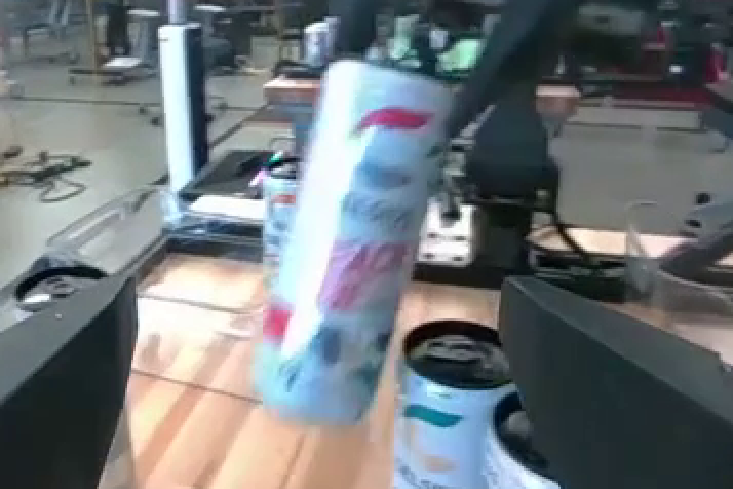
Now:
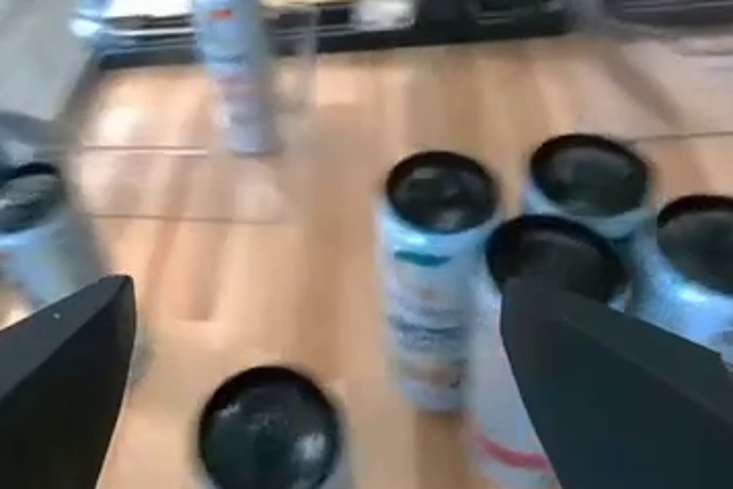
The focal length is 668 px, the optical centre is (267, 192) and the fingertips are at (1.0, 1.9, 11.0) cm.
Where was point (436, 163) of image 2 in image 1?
[463, 332]
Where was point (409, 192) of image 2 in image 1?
[428, 351]
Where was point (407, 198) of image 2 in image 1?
[424, 356]
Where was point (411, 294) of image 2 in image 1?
[417, 462]
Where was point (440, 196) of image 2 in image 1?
[459, 357]
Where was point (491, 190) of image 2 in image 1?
[511, 362]
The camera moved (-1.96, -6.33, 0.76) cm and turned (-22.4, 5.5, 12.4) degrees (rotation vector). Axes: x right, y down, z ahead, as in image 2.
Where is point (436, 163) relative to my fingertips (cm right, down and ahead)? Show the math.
Same point in image 1: (463, 332)
Lens distortion: small
Without the rotation = (463, 332) rotated by (22.4, -5.5, -12.4) degrees = (393, 31)
Disparity in y = 31 − 163 = -132 px
Pixels from centre = 31 − 192 = -161 px
Depth = (focal length × move down − pixels from centre × move ahead) / disparity = (668 × (-6.33) − (-161) × 0.76) / (-132) = (-4228.44 − (-122.36)) / (-132) = -4106.08 / (-132) = 31.1 cm
Right of the camera = (x − centre x) × depth / focal length = (436 − 267) × 31.1 / 668 = 7.9 cm
Down from the camera = (y − centre y) × depth / focal length = (163 − 192) × 31.1 / 668 = -1.4 cm
Offset = (right, down, depth) − fingertips = (7.9, -1.4, 31.1) − (1.0, 1.9, 11.0) = (6.9, -3.3, 20.1) cm
Is that point where the fingertips would close? no
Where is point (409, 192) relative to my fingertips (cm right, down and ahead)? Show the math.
Same point in image 1: (428, 351)
Lens distortion: small
Without the rotation = (428, 351) rotated by (22.4, -5.5, -12.4) degrees = (362, 57)
Disparity in y = 57 − 192 = -135 px
Pixels from centre = 57 − 192 = -135 px
Depth = (focal length × move down − pixels from centre × move ahead) / disparity = (668 × (-6.33) − (-135) × 0.76) / (-135) = (-4228.44 − (-102.6)) / (-135) = -4125.84 / (-135) = 30.6 cm
Right of the camera = (x − centre x) × depth / focal length = (409 − 267) × 30.6 / 668 = 6.5 cm
Down from the camera = (y − centre y) × depth / focal length = (192 − 192) × 30.6 / 668 = 0.0 cm
Offset = (right, down, depth) − fingertips = (6.5, 0.0, 30.6) − (1.0, 1.9, 11.0) = (5.5, -1.9, 19.6) cm
Is that point where the fingertips would close? no
